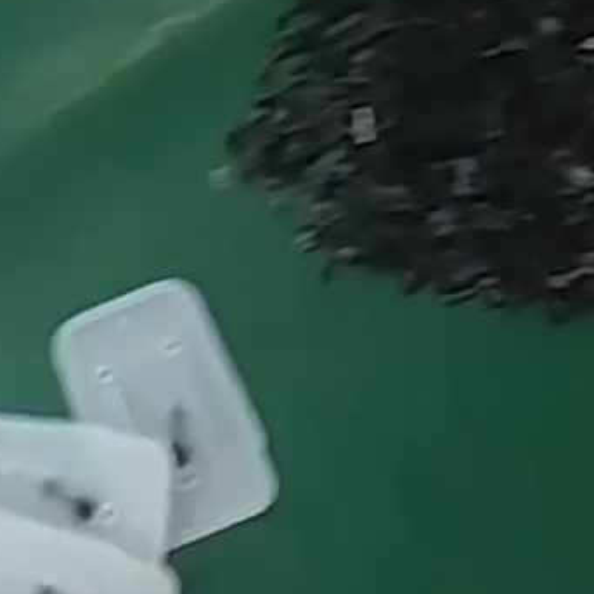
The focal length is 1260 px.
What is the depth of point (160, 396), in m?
0.350
